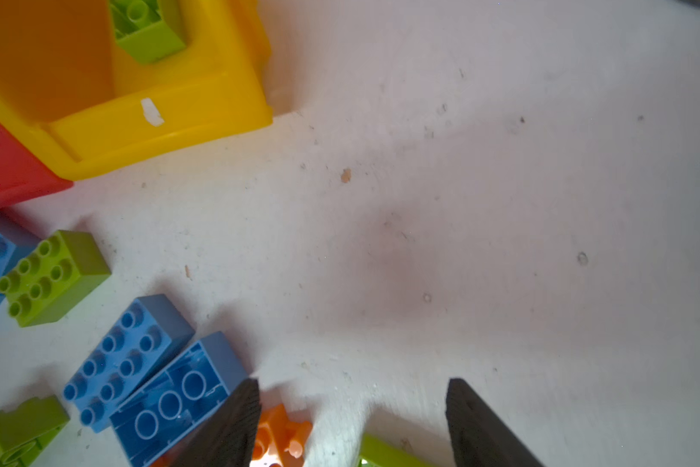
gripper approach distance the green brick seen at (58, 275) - 74 mm.
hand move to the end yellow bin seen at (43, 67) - Left 164 mm, then up 92 mm, then forward 107 mm.
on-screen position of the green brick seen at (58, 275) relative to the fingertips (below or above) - Above.
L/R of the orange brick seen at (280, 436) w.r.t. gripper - Left.
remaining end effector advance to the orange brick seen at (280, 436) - 24 mm.
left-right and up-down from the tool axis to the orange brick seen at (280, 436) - Left 37 mm, then down 63 mm.
